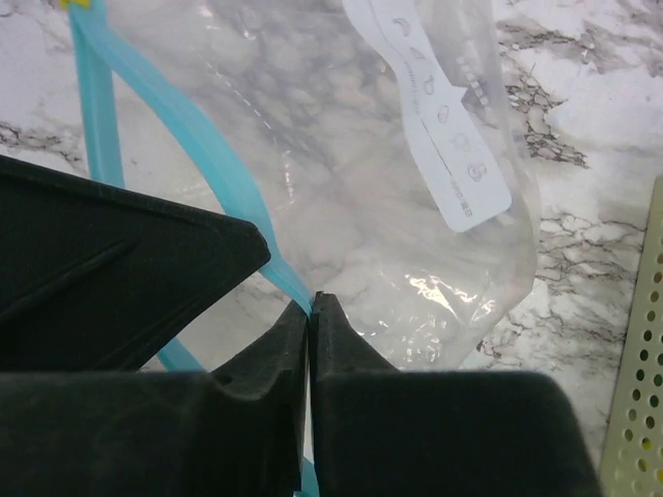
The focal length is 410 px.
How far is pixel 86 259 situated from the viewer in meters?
0.09

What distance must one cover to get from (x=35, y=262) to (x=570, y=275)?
1.141 ft

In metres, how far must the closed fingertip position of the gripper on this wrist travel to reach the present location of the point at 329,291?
0.16

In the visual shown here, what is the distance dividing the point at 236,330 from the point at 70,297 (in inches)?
8.73

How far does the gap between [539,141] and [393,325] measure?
191 millimetres

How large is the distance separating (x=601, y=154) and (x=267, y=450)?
1.229 feet

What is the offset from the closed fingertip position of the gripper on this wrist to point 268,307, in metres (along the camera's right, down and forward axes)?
(-0.043, 0.022, 0.154)

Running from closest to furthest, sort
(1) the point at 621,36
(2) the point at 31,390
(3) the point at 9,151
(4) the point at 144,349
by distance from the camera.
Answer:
(2) the point at 31,390, (4) the point at 144,349, (3) the point at 9,151, (1) the point at 621,36

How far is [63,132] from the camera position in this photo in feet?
0.98

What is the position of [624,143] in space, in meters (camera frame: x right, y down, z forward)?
(0.240, -0.090, 0.333)

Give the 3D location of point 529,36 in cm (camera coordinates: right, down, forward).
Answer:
(16.1, -17.8, 33.2)

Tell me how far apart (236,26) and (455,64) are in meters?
0.18

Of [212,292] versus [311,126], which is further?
[311,126]

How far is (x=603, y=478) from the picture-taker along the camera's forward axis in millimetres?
308

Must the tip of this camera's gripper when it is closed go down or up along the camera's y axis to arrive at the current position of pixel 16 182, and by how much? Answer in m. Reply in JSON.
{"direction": "up", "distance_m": 0.033}

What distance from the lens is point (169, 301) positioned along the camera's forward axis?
0.10 m

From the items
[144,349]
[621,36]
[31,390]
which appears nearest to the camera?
[31,390]

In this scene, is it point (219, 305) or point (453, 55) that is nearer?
point (219, 305)

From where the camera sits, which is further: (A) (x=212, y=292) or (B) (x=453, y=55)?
(B) (x=453, y=55)

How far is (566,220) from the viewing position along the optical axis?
32.5 cm

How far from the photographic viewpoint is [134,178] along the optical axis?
30.0 cm

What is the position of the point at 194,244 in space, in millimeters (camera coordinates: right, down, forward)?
(-36, -2, 102)

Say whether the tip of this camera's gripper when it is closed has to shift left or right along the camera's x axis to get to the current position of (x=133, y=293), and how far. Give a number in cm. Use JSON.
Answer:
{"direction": "left", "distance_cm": 4.0}

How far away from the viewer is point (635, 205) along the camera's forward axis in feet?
1.08

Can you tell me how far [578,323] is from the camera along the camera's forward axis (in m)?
0.32

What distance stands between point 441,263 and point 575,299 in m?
0.11

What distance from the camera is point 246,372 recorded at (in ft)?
0.26
